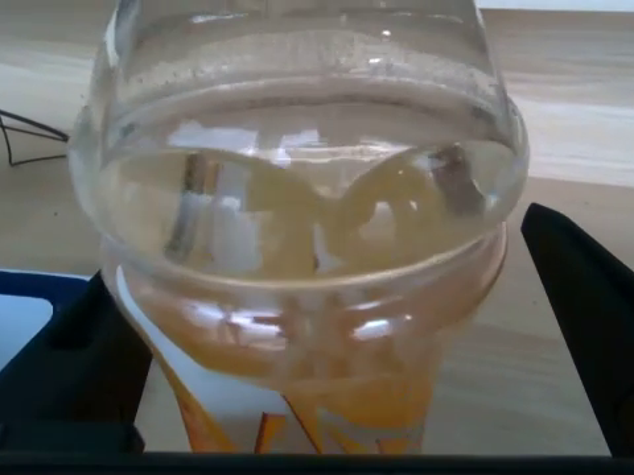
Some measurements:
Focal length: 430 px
How much distance separates the camera from pixel (61, 226)? Measure in metres.
=> 0.384 metres
How much distance separates the camera from pixel (38, 135)? Measure in metres.
=> 0.530 metres
How much distance separates the camera from pixel (606, 173)? Measure in metres.
=> 0.395 metres
How much distance separates the camera from pixel (46, 189)? Measure in metres.
=> 0.430 metres
How much distance separates the camera from pixel (171, 409)? Measure in metres.
=> 0.213 metres
How much distance separates the camera from pixel (157, 420)? Measure in metres.
=> 0.206 metres
From the camera, how far is pixel (606, 162)? Measure in metres.
=> 0.389 metres
Compute the norm of the vector from pixel (46, 189) to pixel (606, 173). Measure in metres.
=> 0.539 metres
